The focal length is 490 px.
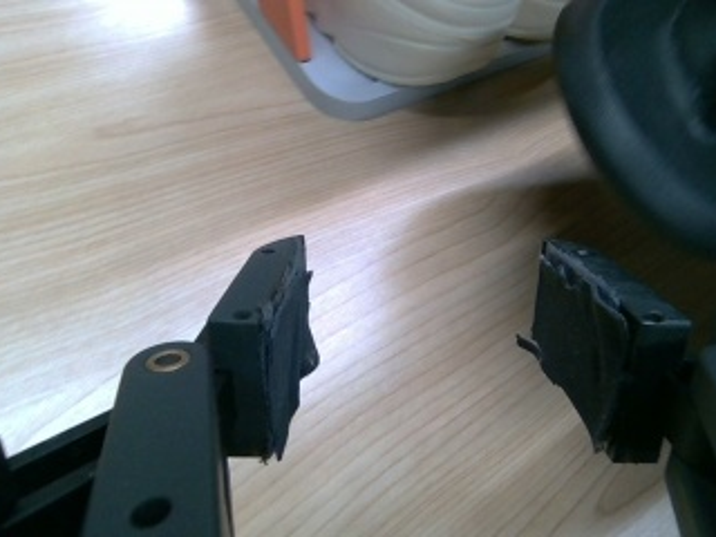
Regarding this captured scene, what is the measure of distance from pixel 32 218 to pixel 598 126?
19.0 centimetres

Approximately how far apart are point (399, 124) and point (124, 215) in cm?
13.1

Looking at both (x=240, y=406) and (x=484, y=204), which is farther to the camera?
(x=484, y=204)

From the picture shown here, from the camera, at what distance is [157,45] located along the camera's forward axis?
0.733 ft

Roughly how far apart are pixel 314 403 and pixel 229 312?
4.09 inches

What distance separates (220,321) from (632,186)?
12.1 cm

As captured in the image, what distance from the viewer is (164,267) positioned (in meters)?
0.179

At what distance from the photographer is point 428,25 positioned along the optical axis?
0.662 feet

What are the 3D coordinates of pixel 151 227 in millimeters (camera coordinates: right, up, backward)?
(-78, 16, -185)

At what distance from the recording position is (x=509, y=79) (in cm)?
27.4

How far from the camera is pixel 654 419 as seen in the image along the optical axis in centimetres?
7.6

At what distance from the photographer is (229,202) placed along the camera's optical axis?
0.648 ft

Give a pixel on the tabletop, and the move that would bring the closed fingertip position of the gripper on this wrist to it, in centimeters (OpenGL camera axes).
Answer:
[68, 168], offset (-12.4, 4.0, -7.6)

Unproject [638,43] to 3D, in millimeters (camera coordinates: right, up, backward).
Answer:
(88, 70, -148)

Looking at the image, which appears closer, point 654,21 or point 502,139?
point 654,21

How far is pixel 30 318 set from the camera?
0.161m

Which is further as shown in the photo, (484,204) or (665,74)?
(484,204)

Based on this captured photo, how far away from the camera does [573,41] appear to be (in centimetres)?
14.0
